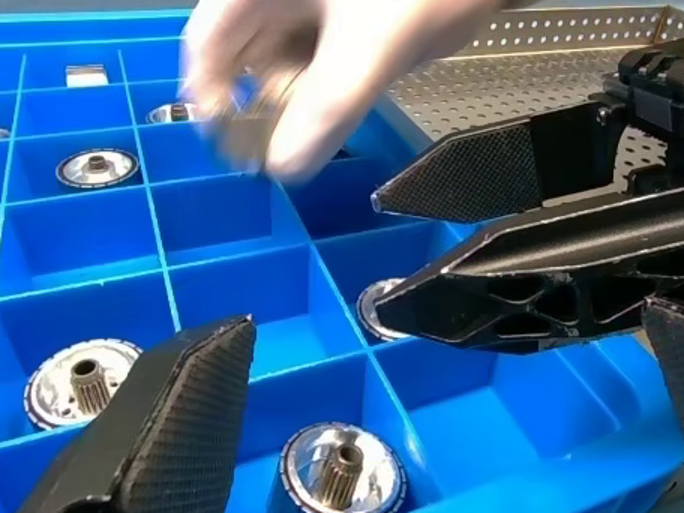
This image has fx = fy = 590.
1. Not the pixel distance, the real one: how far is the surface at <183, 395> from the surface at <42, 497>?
19 mm
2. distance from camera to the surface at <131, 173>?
286 mm
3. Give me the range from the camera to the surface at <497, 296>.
107 mm
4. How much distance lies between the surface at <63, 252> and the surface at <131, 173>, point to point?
51 mm
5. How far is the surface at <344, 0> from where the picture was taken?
175 mm
